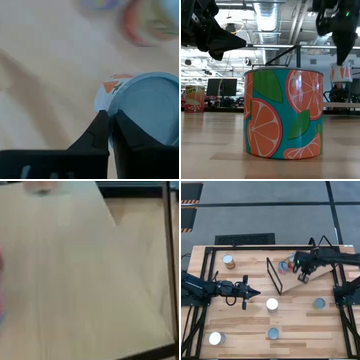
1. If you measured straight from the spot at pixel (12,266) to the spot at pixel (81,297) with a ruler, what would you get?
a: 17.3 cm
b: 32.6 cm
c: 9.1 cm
c
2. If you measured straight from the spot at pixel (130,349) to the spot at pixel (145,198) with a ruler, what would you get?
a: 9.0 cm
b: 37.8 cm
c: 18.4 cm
b
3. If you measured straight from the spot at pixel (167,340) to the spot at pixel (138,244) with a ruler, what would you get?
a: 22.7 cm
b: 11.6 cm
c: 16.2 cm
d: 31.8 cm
a
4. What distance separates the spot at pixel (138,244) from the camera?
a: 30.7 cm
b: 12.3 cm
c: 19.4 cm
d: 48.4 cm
d
